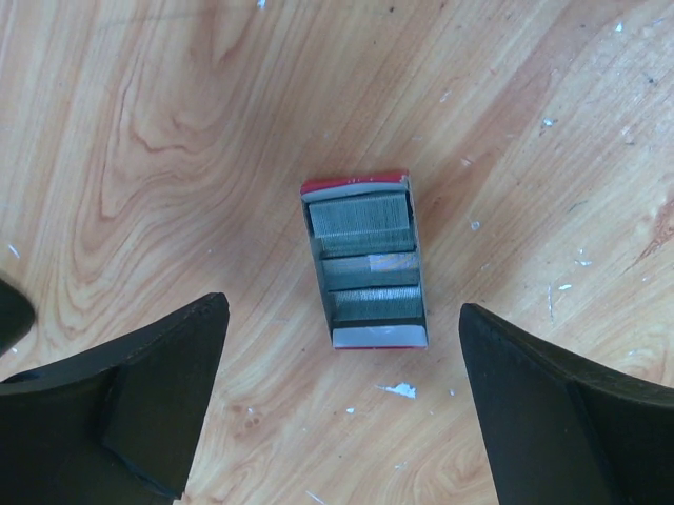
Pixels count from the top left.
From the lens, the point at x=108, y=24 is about 141 millimeters away.
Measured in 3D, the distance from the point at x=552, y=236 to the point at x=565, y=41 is 61 millimeters.
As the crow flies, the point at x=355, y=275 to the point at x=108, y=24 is 124 millimeters.
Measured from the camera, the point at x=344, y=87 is 135 millimeters away.
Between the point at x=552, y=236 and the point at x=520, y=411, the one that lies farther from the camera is the point at x=552, y=236.
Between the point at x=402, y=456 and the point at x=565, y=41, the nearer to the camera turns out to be the point at x=565, y=41.
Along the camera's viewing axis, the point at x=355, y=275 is 156 millimeters out.
